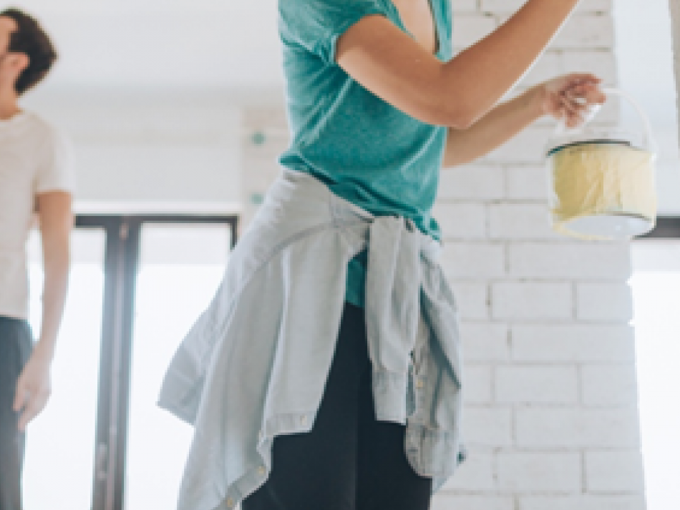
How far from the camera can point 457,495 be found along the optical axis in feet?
8.06

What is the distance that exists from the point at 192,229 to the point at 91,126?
0.62m

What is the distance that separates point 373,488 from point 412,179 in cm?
35

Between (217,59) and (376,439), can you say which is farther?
(217,59)

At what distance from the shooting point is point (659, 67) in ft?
16.6

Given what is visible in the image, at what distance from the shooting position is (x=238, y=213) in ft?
16.8

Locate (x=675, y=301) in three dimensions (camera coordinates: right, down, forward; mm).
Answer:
(1504, 205, 5538)

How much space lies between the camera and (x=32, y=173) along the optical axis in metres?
2.68

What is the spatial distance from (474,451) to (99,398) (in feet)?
9.46

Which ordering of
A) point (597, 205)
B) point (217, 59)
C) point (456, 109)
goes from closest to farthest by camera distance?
point (456, 109) → point (597, 205) → point (217, 59)

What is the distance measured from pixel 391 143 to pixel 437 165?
10 cm

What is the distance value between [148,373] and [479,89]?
3994mm

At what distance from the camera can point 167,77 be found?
16.2 ft

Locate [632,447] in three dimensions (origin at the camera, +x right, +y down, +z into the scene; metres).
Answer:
(0.59, 0.38, 2.51)

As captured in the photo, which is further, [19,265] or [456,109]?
[19,265]

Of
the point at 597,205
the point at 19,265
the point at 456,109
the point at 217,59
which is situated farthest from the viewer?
the point at 217,59

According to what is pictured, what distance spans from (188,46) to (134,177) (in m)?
0.72

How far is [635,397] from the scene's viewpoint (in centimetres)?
252

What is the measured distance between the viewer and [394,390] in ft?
4.32

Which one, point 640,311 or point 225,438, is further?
point 640,311

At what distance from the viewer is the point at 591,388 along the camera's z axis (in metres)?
2.52

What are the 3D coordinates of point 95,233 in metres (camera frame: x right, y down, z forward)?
(-1.06, -0.09, 5.31)

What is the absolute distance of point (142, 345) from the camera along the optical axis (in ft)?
16.8
